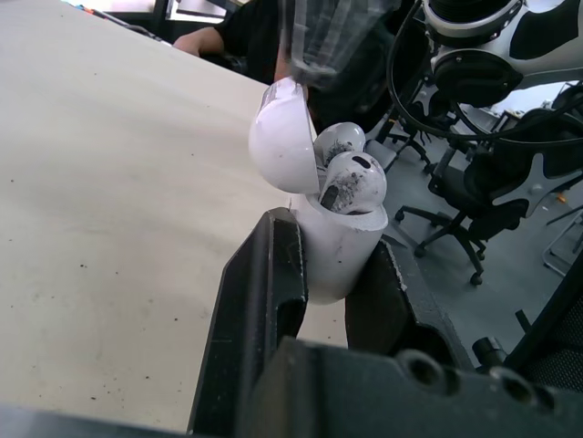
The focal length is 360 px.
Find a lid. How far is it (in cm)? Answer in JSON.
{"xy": [280, 136], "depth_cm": 7.1}
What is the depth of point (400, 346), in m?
0.06
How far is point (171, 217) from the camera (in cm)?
23.3
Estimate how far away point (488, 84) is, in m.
0.28
